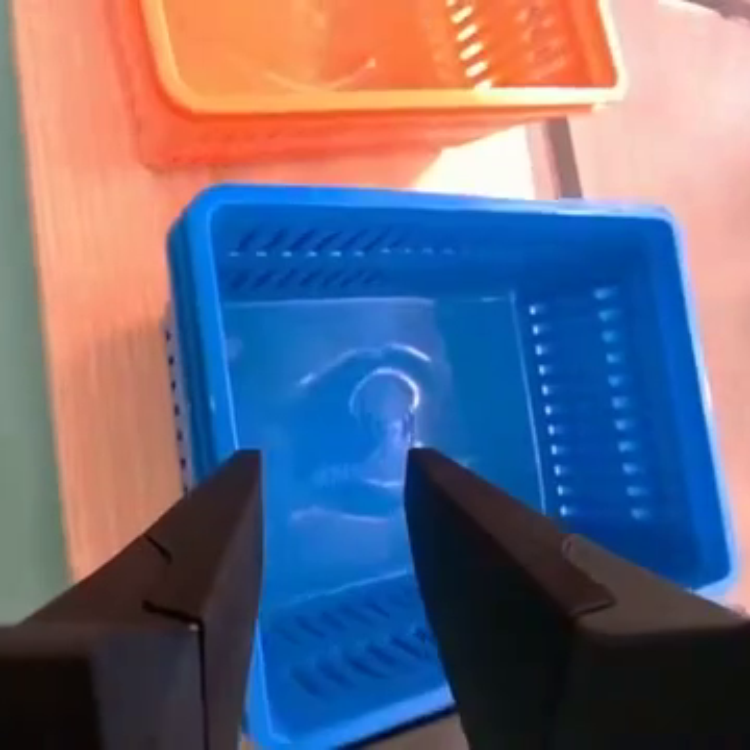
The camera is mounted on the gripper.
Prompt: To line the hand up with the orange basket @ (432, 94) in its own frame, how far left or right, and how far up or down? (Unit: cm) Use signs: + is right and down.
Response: 2.7, -6.1

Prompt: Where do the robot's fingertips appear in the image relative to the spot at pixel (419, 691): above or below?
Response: above

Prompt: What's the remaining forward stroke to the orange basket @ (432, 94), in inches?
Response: 3.8

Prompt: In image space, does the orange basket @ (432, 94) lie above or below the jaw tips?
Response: above

